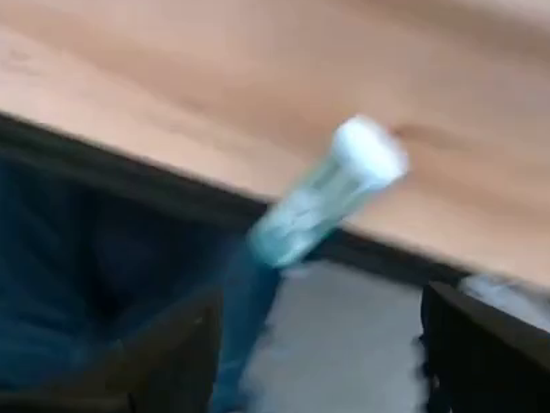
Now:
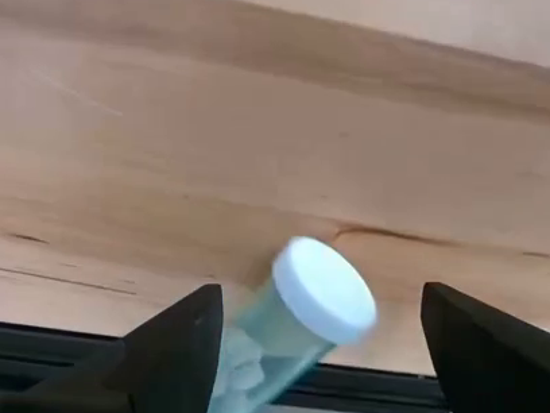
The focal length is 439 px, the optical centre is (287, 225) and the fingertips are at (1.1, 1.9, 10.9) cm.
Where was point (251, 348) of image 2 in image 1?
[318, 201]
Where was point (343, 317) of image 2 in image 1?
[377, 174]
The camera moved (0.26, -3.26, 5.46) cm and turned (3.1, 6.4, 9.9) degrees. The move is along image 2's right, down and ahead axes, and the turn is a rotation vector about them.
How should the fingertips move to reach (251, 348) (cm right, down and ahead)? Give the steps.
Same point in image 1: (318, 201)
Lens distortion: small
Without the rotation = (318, 201) rotated by (-3.1, -6.4, -9.9) degrees = (267, 224)
Disparity in y = 224 - 348 = -124 px
Pixels from centre = 224 - 225 = -1 px
Depth = (focal length * move down - pixels from centre * move ahead) / disparity = (439 * (-3.26) - (-1) * 5.46) / (-124) = (-1431.14 - (-5.46)) / (-124) = -1425.68 / (-124) = 11.5 cm
Right of the camera = (x - centre x) * depth / focal length = (251 - 287) * 11.5 / 439 = -0.9 cm
Down from the camera = (y - centre y) * depth / focal length = (348 - 225) * 11.5 / 439 = 3.2 cm
Offset = (right, down, depth) - fingertips = (-0.9, 3.2, 11.5) - (1.1, 1.9, 10.9) = (-2.0, 1.3, 0.6) cm
Is that point where the fingertips would close? maybe
